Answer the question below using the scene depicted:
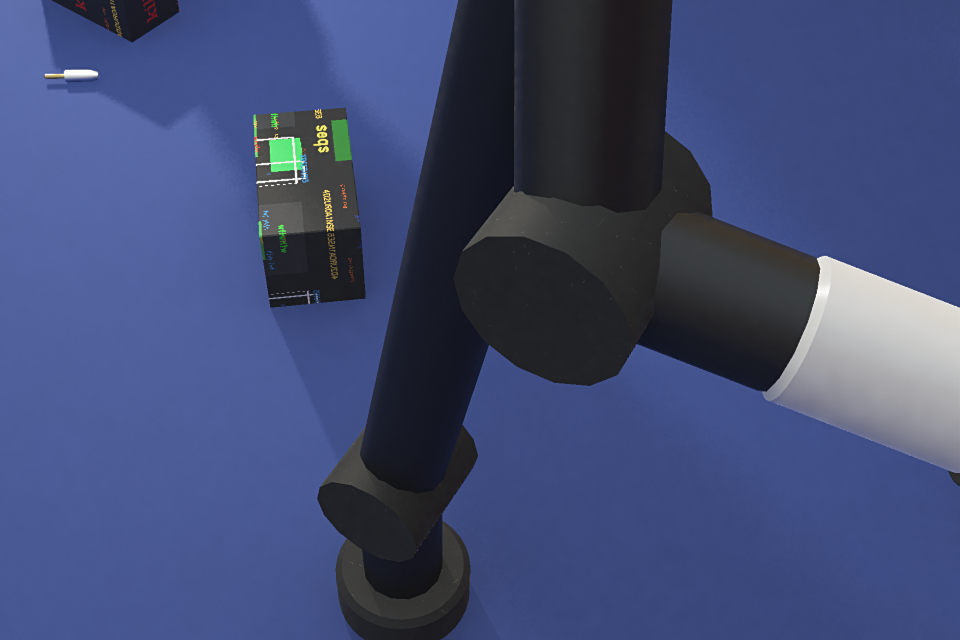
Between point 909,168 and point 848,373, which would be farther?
point 909,168

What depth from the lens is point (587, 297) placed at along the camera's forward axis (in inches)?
14.56

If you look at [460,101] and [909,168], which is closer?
[460,101]

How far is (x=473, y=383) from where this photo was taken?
1.900 feet

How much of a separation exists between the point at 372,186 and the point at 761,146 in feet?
1.081

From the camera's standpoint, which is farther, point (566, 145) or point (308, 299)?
point (308, 299)

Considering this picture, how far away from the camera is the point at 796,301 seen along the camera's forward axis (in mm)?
384

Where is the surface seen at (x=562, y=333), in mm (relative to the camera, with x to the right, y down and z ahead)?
(26, 4, 387)

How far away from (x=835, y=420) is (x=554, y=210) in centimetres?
11.4

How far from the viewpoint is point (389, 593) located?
0.725m

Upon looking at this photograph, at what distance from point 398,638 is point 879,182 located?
56.6cm

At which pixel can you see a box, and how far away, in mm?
(308, 208), 886 mm

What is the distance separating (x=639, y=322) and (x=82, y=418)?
0.576m

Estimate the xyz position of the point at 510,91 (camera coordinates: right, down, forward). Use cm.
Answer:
(1.0, -7.6, 41.5)

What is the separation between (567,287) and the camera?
1.218 ft

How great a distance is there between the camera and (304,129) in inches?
37.10

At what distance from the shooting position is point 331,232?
0.874 meters

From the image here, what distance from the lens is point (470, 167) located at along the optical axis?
448 millimetres
